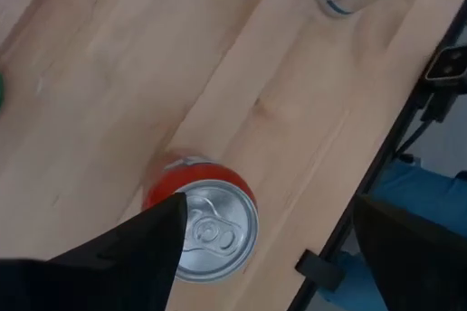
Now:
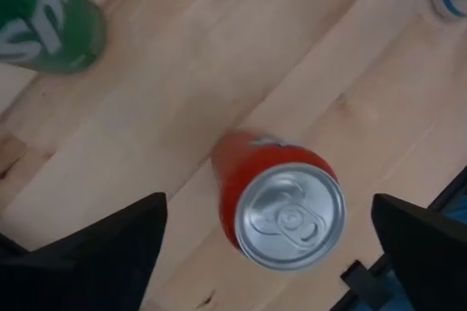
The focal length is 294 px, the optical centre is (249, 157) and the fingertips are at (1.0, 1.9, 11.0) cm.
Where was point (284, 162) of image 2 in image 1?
[190, 181]
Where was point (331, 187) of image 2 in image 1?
[240, 195]
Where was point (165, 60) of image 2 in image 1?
[75, 98]
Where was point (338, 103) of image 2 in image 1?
[256, 108]
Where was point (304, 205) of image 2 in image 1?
[216, 216]
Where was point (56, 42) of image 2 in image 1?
out of view
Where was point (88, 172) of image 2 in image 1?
[15, 224]
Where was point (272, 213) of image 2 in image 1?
[188, 230]
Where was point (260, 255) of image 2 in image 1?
[186, 272]
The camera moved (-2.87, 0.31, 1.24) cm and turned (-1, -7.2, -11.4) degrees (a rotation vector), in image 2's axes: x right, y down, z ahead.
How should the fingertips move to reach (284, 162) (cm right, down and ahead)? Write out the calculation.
Same point in image 1: (190, 181)
Lens distortion: small
Without the rotation = (190, 181) rotated by (1, 7.2, 11.4) degrees = (224, 167)
Disparity in x = 224 - 284 = -60 px
Pixels from centre = 224 - 249 = -25 px
Depth = (focal length * move right - pixels from centre * move ahead) / disparity = (294 * (-2.87) - (-25) * 1.24) / (-60) = (-843.78 - (-31)) / (-60) = -812.78 / (-60) = 13.5 cm
Right of the camera = (x - centre x) * depth / focal length = (284 - 249) * 13.5 / 294 = 1.6 cm
Down from the camera = (y - centre y) * depth / focal length = (162 - 157) * 13.5 / 294 = 0.2 cm
Offset = (right, down, depth) - fingertips = (1.6, 0.2, 13.5) - (1.0, 1.9, 11.0) = (0.6, -1.7, 2.5) cm
Is that point where the fingertips would close? no
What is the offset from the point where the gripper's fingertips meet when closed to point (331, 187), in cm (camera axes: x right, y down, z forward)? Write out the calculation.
Same point in image 1: (240, 195)
Lens distortion: small
Without the rotation = (240, 195) rotated by (1, 7.2, 11.4) degrees = (270, 191)
Disparity in x = 270 - 331 = -61 px
Pixels from centre = 270 - 249 = 21 px
Depth = (focal length * move right - pixels from centre * move ahead) / disparity = (294 * (-2.87) - 21 * 1.24) / (-61) = (-843.78 - 26.04) / (-61) = -869.82 / (-61) = 14.3 cm
Right of the camera = (x - centre x) * depth / focal length = (331 - 249) * 14.3 / 294 = 4.0 cm
Down from the camera = (y - centre y) * depth / focal length = (187 - 157) * 14.3 / 294 = 1.5 cm
Offset = (right, down, depth) - fingertips = (4.0, 1.5, 14.3) - (1.0, 1.9, 11.0) = (3.0, -0.4, 3.3) cm
Is that point where the fingertips would close? no
